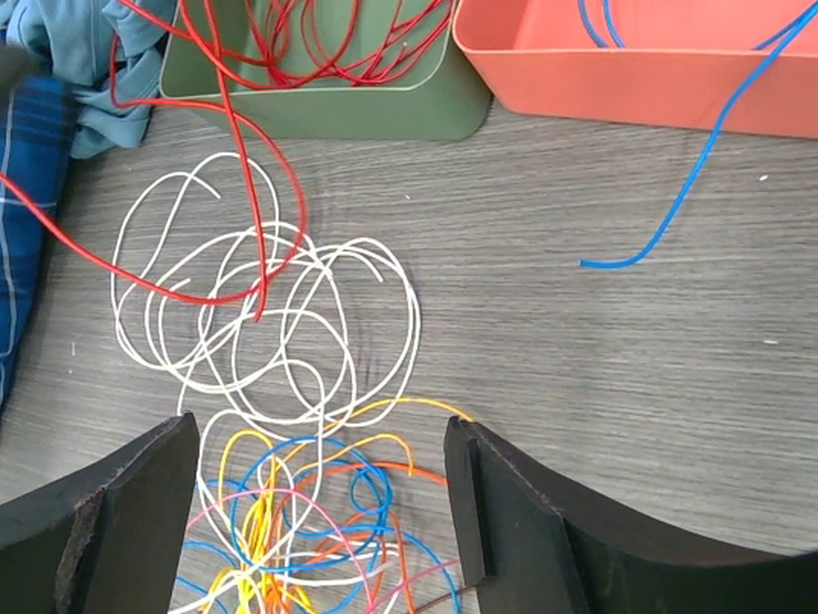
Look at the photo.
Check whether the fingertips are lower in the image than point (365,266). Yes.
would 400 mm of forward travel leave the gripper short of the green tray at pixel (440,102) no
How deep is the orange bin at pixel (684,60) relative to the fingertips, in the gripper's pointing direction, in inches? 4.8 in along the approach axis.
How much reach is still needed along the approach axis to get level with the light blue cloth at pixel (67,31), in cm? 35.3 cm more.
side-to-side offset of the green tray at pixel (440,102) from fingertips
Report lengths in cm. Just about 5.0 cm to the right.
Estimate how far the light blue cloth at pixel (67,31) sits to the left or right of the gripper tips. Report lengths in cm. It's 18.1 cm to the left.
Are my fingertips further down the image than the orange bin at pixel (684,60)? Yes.
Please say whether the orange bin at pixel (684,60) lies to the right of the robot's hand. yes
